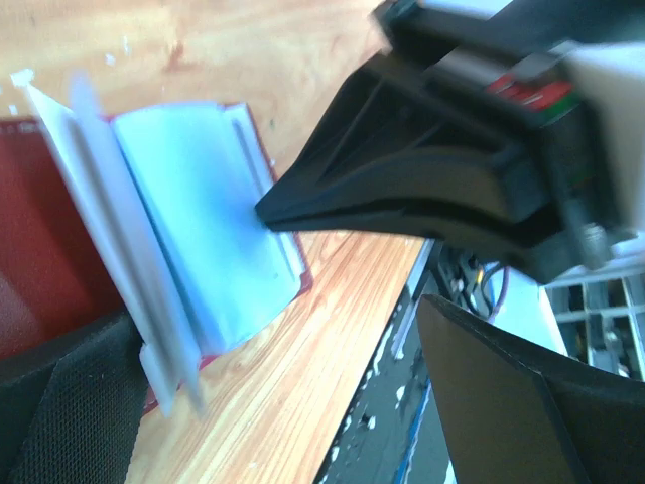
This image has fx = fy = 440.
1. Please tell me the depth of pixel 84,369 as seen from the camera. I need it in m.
Around 0.090 metres.
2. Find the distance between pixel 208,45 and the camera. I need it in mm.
219 millimetres from the camera.
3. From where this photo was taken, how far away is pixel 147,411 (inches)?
5.8 inches.
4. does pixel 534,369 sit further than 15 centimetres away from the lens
no
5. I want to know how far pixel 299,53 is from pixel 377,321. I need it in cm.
About 18.8 centimetres.
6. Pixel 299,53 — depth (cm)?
Close to 29.4 centimetres.
